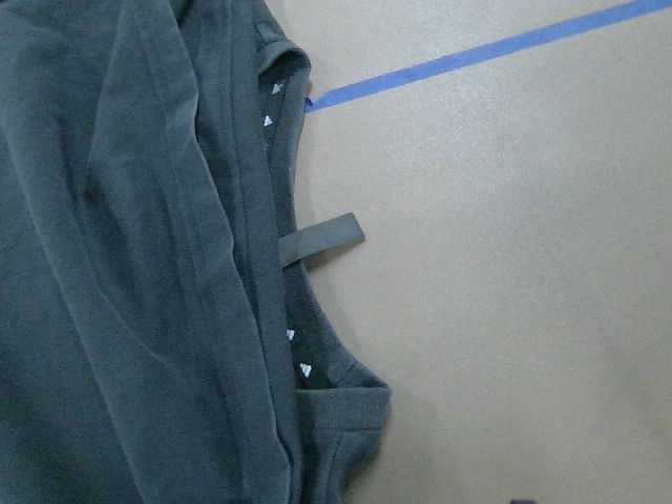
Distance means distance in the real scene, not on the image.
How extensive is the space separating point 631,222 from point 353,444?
0.152 meters

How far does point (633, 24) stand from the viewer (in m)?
0.245

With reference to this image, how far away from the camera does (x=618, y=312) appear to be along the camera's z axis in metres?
0.199

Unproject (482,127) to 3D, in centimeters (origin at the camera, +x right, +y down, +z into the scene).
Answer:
(7.2, -6.1, 24.0)

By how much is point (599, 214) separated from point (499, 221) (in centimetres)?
4.2

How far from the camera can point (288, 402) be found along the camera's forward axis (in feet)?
0.656

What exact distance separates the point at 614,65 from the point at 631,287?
0.373ft

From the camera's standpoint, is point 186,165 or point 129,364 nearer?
point 129,364

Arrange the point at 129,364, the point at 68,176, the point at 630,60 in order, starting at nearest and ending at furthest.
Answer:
1. the point at 129,364
2. the point at 630,60
3. the point at 68,176

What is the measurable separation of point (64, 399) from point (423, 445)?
162 mm

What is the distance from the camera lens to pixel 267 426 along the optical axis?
7.79 inches

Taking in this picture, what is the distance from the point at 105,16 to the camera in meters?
0.316

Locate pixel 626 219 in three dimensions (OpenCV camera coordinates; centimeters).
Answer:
(12.6, -1.3, 21.2)

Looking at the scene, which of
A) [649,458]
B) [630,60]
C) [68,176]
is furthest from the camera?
[68,176]

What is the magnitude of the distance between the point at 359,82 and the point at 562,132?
106 millimetres

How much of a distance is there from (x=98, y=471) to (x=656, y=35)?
1.090ft

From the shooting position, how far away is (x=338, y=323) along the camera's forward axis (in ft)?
0.720

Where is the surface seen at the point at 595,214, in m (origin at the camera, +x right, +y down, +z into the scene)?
(0.114, -0.016, 0.215)

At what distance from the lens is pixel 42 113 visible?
27.3 centimetres

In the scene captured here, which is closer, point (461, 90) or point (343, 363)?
point (343, 363)

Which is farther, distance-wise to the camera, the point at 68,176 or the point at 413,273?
the point at 68,176

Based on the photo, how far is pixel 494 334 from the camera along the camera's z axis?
0.205 metres

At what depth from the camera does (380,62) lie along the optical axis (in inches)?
10.46
